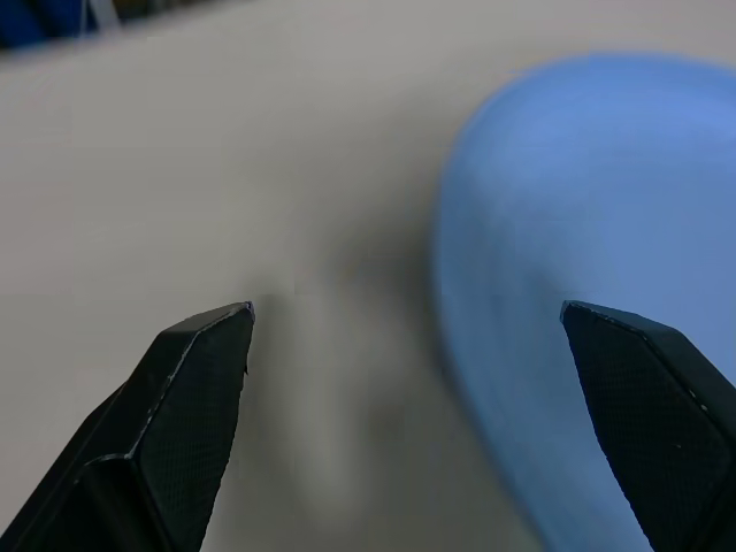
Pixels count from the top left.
Q1. How far from the surface at (496, 245) is the surface at (641, 519)?
A) 5.4 inches
B) 2.9 inches
C) 1.5 inches
A1. B)

Q2. How far from the surface at (602, 441) is the surface at (619, 275)?
A) 5.1 inches
B) 7.4 inches
C) 2.5 inches
D) 3.6 inches
A2. C)

Q3. How far from the surface at (334, 459) is the surface at (207, 343)?
A) 1.8 inches
B) 1.0 inches
A3. A)

Q4. Who's closer to the camera, the surface at (207, 343) or the surface at (496, 245)?
A) the surface at (496, 245)
B) the surface at (207, 343)
A4. B)

Q5. Find the distance between the surface at (619, 275) and the camera.
A) 5.2 inches
B) 11.0 inches
A5. A)

Q6. Give me the range from the camera to the surface at (60, 464).
A) 0.4 inches
B) 2.2 inches
C) 0.7 inches
D) 1.3 inches
A6. B)

Q7. I need to know which is nearer the camera, the surface at (641, 519) or the surface at (334, 459).
A) the surface at (641, 519)
B) the surface at (334, 459)
A7. A)

